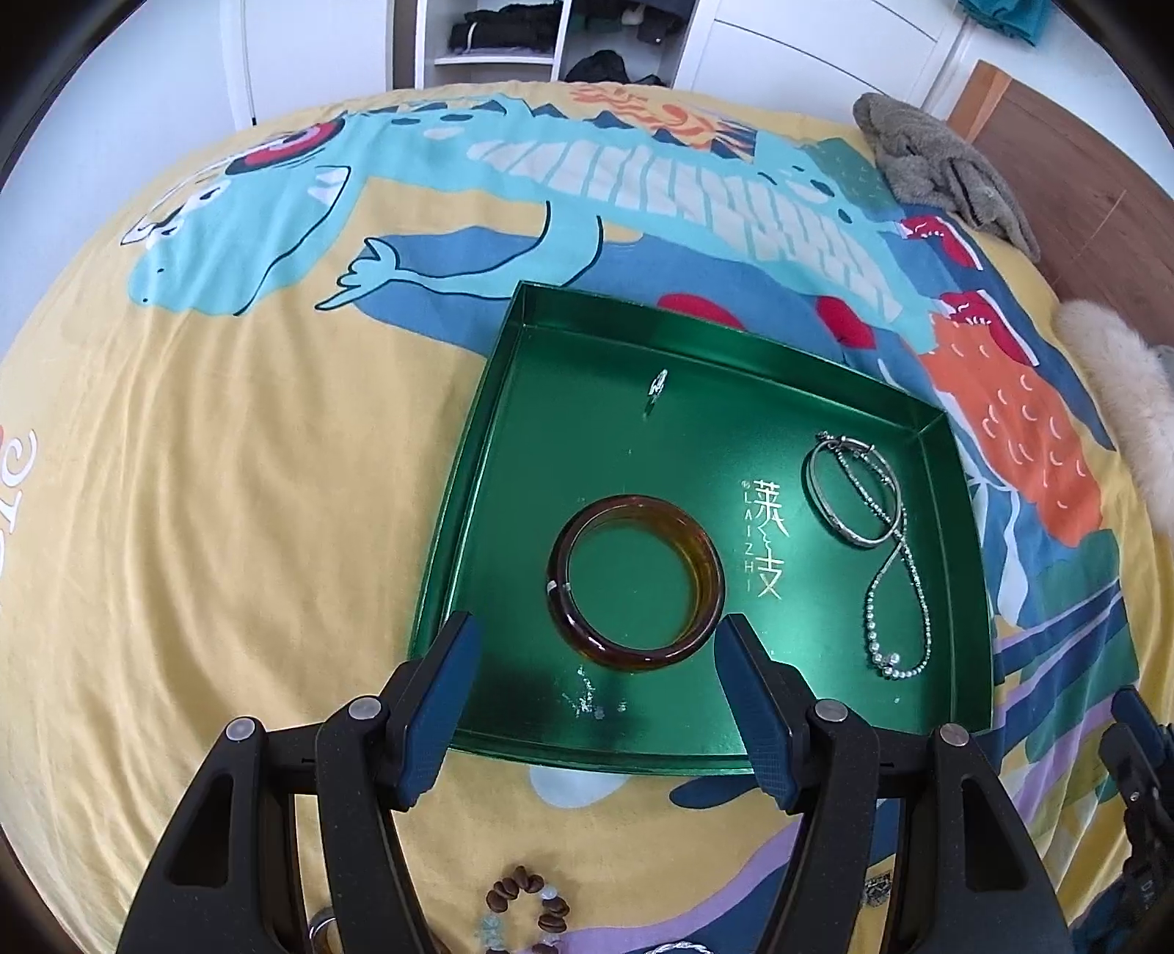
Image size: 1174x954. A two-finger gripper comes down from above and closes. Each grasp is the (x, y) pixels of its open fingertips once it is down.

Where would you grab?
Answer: [[607, 795], [615, 735]]

